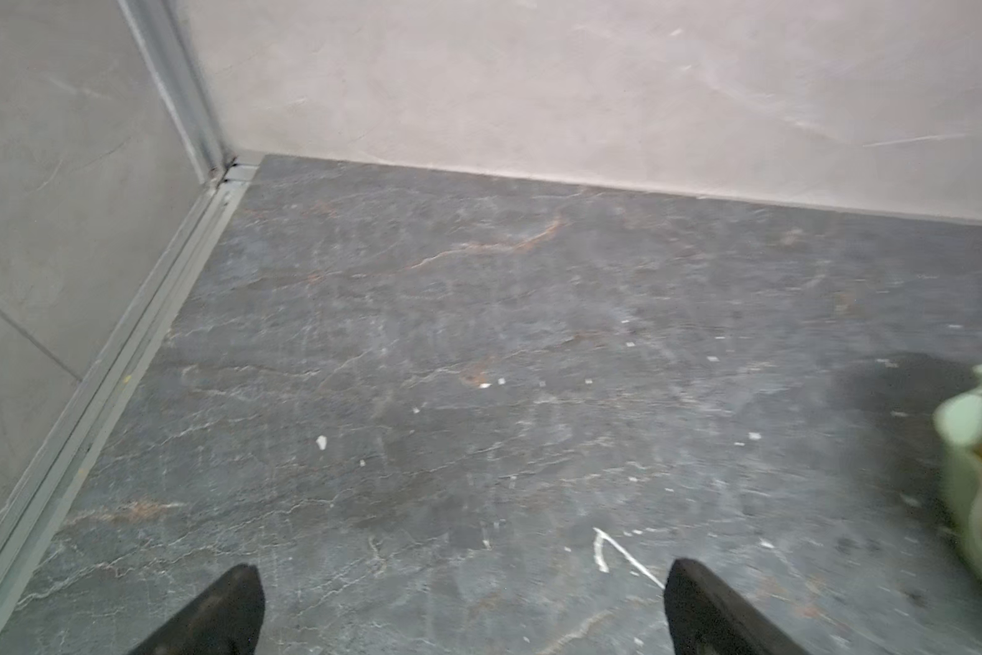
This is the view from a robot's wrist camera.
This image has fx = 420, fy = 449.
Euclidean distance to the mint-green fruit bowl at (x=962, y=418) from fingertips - 0.377 m
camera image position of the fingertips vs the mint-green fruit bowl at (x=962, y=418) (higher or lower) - lower
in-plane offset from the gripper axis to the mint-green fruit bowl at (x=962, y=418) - right: 0.332 m, down: 0.069 m
